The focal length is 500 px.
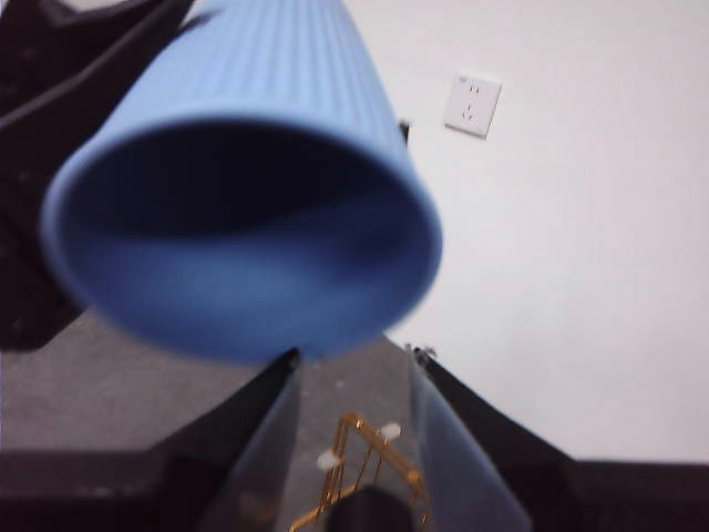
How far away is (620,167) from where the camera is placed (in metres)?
0.675

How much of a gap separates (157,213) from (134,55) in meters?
0.039

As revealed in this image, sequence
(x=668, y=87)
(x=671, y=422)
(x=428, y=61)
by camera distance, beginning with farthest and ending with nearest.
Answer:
(x=428, y=61), (x=671, y=422), (x=668, y=87)

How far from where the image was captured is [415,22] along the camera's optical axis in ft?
2.671

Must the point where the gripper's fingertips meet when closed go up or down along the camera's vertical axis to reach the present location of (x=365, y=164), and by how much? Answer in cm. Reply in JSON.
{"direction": "up", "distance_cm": 5.5}

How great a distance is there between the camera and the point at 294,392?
121mm

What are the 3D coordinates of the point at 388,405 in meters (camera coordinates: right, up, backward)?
(0.044, -0.251, -0.892)

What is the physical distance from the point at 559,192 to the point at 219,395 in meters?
0.621

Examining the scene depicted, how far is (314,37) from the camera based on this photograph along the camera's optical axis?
0.398ft

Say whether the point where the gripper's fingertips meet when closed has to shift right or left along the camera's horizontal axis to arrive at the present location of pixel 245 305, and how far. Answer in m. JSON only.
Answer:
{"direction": "left", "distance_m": 0.034}

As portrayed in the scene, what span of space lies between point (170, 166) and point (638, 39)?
0.679 m

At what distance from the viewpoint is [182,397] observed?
2.630ft

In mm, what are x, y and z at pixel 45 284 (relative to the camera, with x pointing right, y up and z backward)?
(-91, -6, -144)

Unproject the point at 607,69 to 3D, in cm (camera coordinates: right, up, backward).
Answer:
(31.8, 25.4, -65.4)

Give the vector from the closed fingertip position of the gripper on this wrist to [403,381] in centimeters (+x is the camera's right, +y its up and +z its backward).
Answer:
(7.8, -20.0, -82.5)

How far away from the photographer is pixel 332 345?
0.138 m

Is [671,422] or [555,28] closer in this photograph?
[555,28]

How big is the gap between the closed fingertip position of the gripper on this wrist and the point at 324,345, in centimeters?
1.2

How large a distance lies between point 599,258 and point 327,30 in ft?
2.274

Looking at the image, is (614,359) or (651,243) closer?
(651,243)

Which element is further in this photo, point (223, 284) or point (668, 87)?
point (668, 87)

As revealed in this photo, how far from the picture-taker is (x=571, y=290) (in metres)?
0.769

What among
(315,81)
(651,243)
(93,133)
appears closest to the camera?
(315,81)

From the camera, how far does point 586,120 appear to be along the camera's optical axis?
2.256ft

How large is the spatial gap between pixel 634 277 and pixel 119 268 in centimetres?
72.9

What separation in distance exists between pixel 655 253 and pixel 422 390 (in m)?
0.677

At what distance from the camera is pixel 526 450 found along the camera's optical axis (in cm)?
8.3
